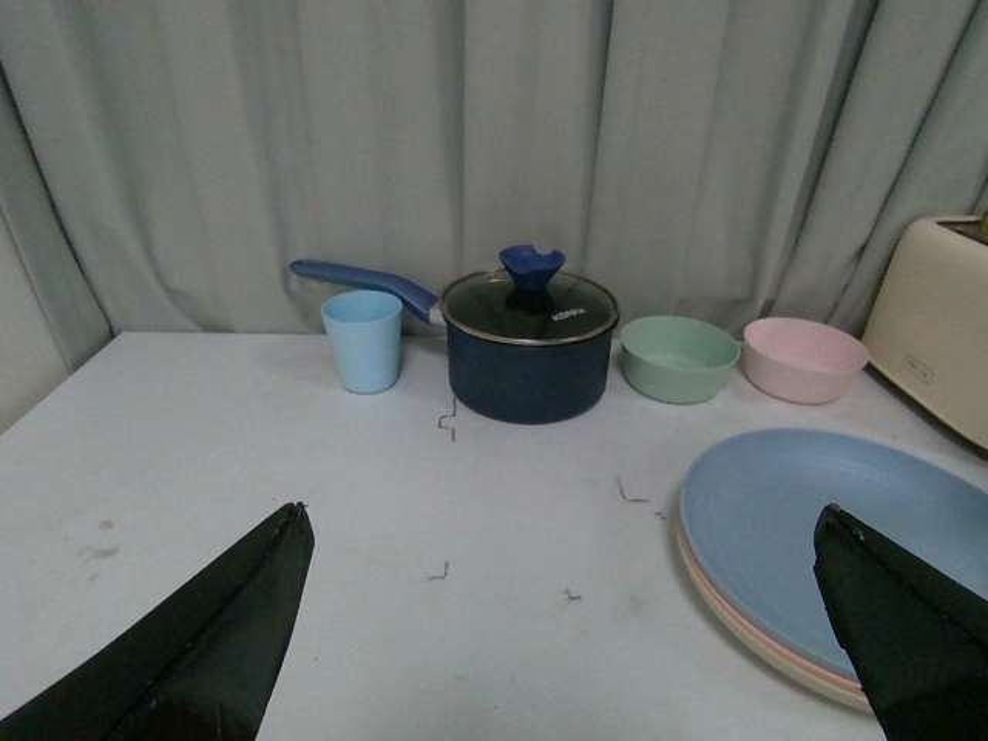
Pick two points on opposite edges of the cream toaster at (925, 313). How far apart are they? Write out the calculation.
Physical size: about 18.3 cm
Edge pixels: (925, 219), (925, 408)
Size in pixels = 408 - 219 = 189 px
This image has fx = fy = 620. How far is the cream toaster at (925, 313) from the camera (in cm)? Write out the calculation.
Depth = focal length * physical size / size in pixels = 620 * 18.3 / 189 = 60.0 cm
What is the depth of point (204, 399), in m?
0.602
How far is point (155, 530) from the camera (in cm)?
45.2
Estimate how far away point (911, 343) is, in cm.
60.2
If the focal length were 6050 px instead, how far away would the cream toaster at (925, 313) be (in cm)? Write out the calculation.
Depth = focal length * physical size / size in pixels = 6050 * 18.3 / 189 = 585.8 cm
